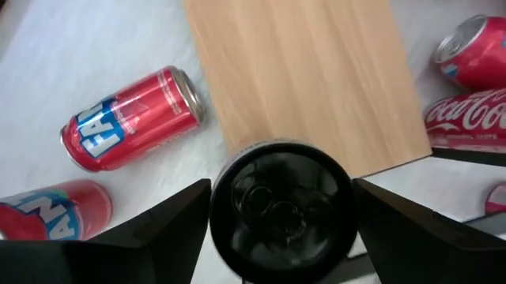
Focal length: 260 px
> Putting the slim black-topped can at pixel (283,222) into the spot the red can at pixel (153,110) currently occupies means moving it which way in the image, right or left?
left
> Pick the item nearer the photo's left edge: the slim black-topped can at pixel (283,222) or the red can at pixel (153,110)?
the red can
> If a horizontal line sweeps down the photo from its top edge, which would it touch first, the slim black-topped can at pixel (283,222) or the red can at pixel (153,110)?
the red can
